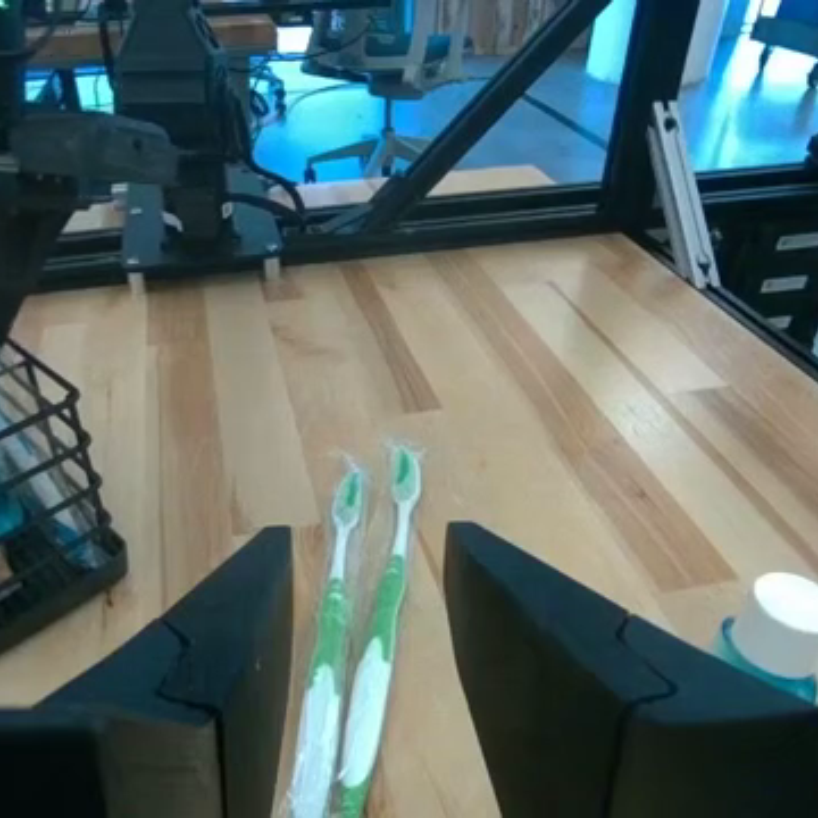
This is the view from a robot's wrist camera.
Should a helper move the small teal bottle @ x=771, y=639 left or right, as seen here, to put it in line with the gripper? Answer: Left.
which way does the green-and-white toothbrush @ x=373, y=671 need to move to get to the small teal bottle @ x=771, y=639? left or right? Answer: Right.
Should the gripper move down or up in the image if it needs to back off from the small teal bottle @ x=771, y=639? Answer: Up.
